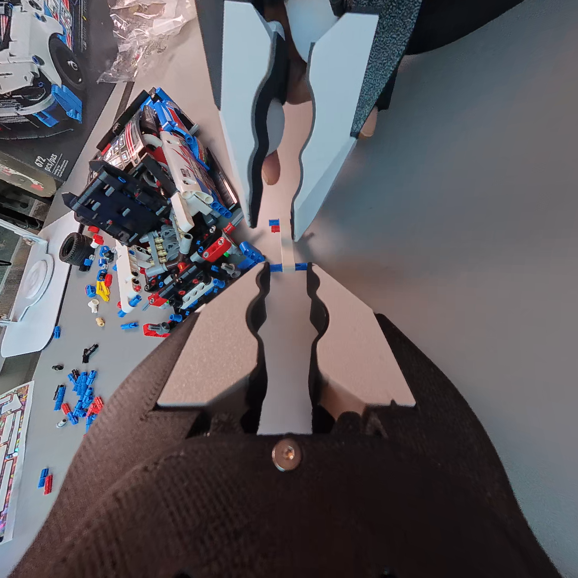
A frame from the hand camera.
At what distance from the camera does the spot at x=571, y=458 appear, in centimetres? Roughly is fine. 10 centimetres
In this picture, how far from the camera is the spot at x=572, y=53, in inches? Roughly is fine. 5 inches
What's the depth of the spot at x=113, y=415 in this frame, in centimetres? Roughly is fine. 6 centimetres
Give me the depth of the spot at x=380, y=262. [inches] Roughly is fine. 6 inches
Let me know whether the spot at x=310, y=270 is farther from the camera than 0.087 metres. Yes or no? yes
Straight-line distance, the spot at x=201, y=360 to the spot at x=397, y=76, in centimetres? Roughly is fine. 24 centimetres
